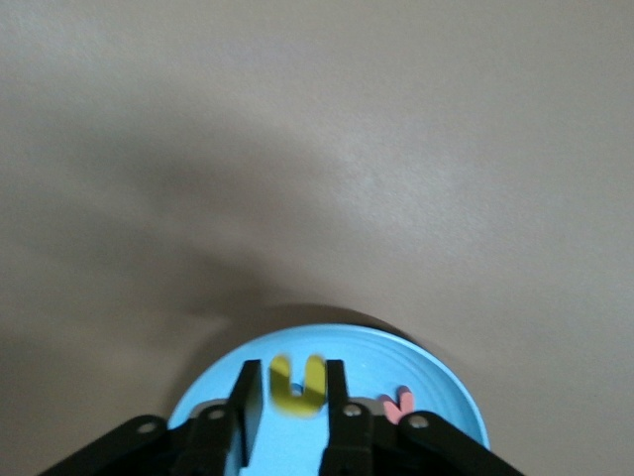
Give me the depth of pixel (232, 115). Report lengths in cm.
around 21.3 cm
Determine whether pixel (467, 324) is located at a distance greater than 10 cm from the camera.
yes
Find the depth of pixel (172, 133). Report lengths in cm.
around 21.3 cm
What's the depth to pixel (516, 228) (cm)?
around 23.1 cm
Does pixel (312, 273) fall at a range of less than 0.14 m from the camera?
no
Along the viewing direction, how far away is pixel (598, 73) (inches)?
around 8.5 in
